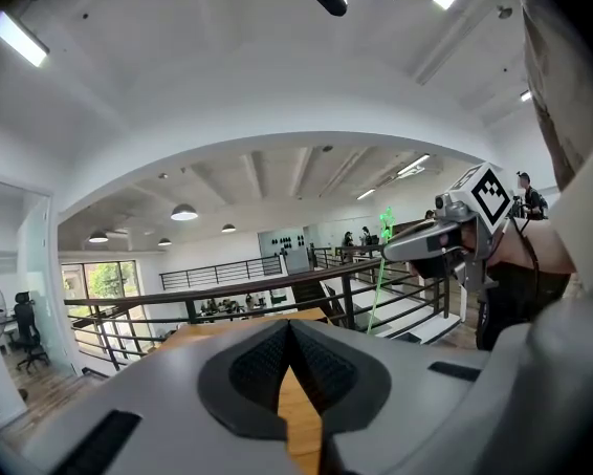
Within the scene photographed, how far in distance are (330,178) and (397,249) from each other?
5893mm

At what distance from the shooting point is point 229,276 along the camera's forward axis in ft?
21.091

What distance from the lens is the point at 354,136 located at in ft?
4.295

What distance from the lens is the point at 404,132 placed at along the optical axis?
1344mm

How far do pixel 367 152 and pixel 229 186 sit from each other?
4.333 metres

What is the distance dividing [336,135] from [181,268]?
7493 millimetres

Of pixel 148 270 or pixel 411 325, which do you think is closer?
pixel 411 325

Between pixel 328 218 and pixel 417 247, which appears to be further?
pixel 328 218

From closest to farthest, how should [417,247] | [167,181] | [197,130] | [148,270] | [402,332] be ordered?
[417,247], [197,130], [402,332], [167,181], [148,270]

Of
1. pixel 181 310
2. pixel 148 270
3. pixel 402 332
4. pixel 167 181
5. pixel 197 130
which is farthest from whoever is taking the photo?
pixel 181 310

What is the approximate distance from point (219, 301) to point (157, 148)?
871.4 cm

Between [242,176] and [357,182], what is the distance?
4.365m

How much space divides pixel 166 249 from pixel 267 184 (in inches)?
212.23

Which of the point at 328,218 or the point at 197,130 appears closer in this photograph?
the point at 197,130

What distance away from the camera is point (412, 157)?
4163 mm

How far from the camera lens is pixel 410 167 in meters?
3.634

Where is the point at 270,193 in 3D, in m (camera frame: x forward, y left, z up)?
(6.295, 1.041, 1.811)

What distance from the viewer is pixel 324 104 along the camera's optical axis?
48.25 inches

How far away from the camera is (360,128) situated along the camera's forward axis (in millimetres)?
1258

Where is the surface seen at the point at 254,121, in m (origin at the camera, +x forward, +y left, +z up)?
(1.132, 0.344, 0.981)

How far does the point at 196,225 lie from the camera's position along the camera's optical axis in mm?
5954

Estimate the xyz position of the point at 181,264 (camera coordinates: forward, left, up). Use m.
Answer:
(5.932, 5.040, -1.180)

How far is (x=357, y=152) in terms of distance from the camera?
3903 millimetres
